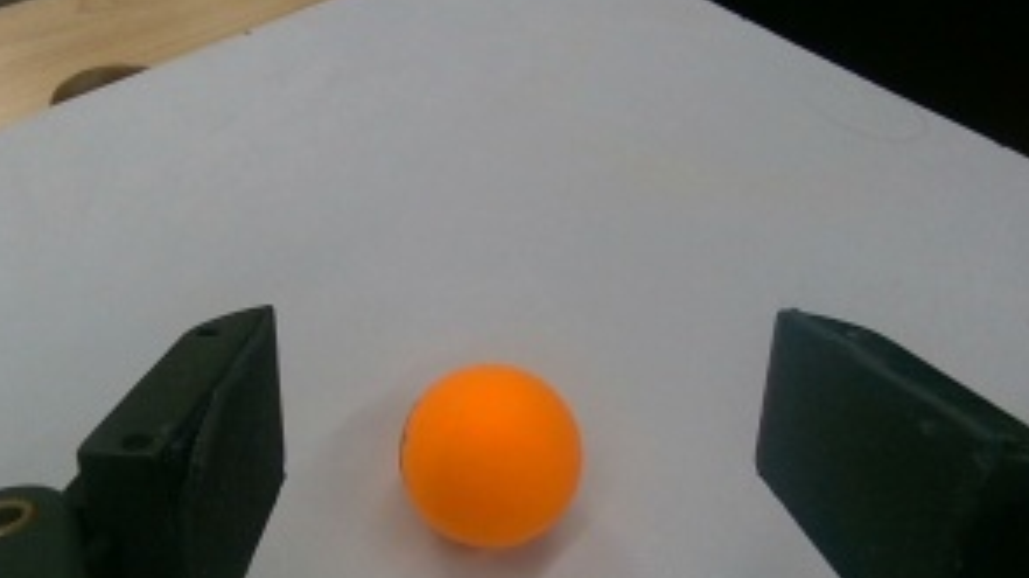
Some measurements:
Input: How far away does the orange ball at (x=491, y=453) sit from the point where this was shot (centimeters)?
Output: 15.5cm
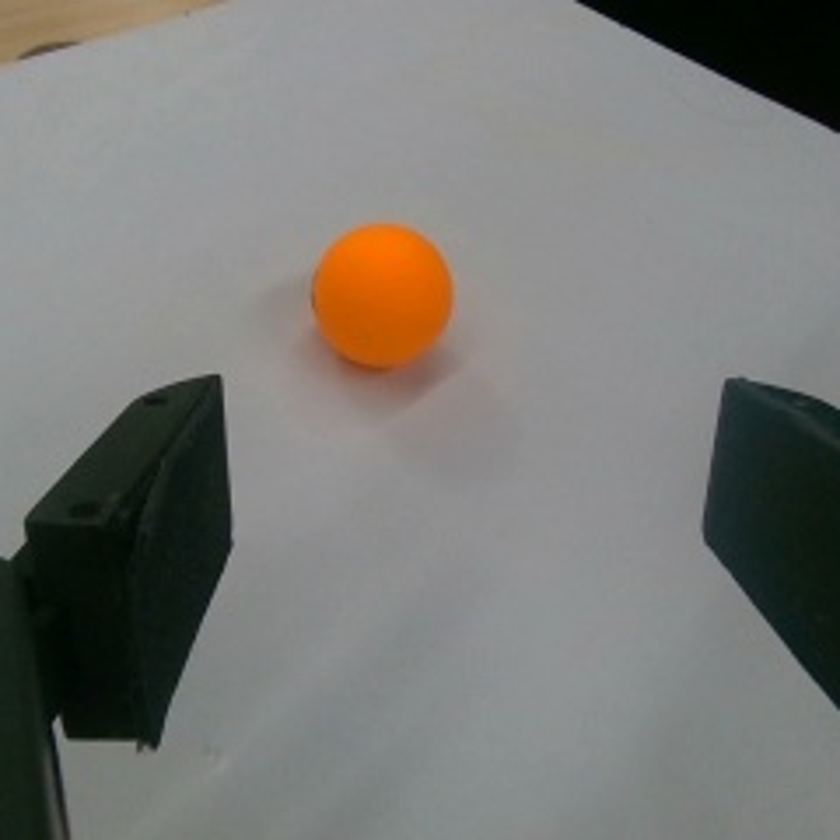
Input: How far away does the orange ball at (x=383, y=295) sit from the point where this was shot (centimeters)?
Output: 20.3cm
